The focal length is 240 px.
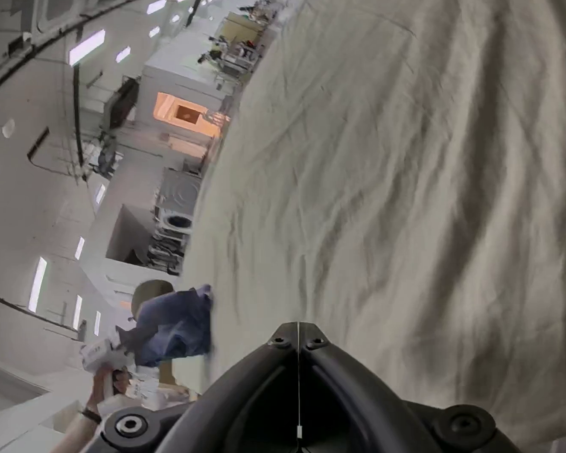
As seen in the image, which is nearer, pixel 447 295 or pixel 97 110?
pixel 447 295

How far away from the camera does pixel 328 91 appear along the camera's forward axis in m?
0.268

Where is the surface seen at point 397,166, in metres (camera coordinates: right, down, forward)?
(0.079, -0.041, 0.152)

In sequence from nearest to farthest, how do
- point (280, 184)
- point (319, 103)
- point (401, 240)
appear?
1. point (401, 240)
2. point (319, 103)
3. point (280, 184)

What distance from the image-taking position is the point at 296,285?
0.742 ft

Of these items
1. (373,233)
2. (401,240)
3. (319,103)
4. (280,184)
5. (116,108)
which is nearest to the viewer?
(401,240)

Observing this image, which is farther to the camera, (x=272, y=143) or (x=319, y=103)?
(x=272, y=143)

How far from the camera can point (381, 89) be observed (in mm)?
181

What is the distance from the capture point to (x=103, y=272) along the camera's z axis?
5.807 meters

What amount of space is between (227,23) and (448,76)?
7.576 meters

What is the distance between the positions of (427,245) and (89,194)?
29.253ft

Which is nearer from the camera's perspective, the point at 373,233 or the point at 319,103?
the point at 373,233

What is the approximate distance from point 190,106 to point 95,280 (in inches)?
238.48

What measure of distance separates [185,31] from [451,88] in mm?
8161

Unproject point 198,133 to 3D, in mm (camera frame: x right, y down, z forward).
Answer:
(-2812, -3015, 7298)

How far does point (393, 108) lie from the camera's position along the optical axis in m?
0.165

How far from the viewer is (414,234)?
0.129 m

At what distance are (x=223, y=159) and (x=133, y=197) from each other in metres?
7.399

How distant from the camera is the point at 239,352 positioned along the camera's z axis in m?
0.307

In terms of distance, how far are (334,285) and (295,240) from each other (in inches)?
3.19

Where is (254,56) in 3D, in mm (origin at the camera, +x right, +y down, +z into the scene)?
(-745, -4077, 4906)

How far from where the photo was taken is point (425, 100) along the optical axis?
0.137m

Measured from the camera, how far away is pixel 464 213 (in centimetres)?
10.2
